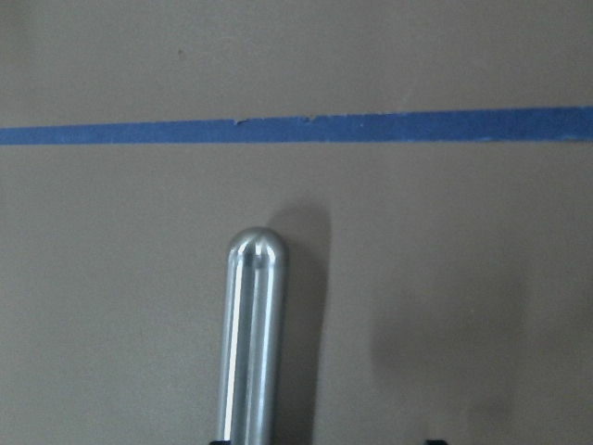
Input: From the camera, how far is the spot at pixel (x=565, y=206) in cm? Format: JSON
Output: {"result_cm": 12.8}
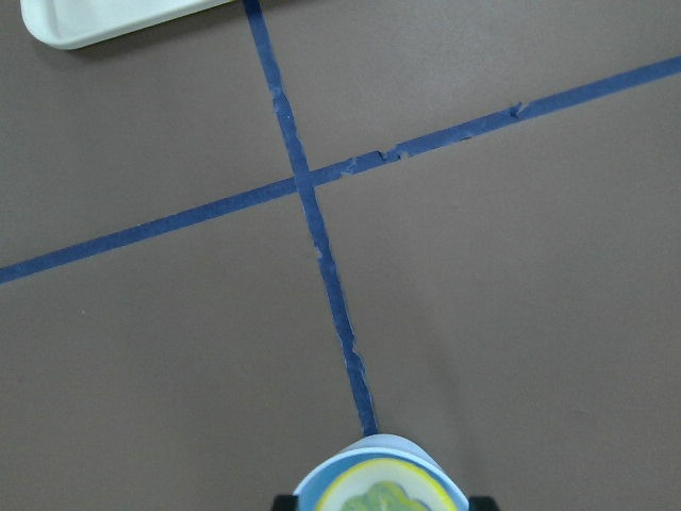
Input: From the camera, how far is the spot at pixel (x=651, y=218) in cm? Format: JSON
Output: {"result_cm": 26.6}
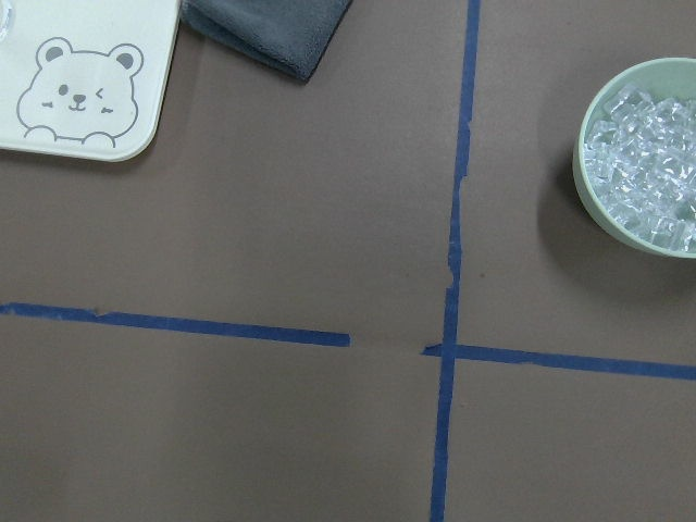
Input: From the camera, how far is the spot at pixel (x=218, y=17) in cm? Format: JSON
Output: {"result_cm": 39.7}
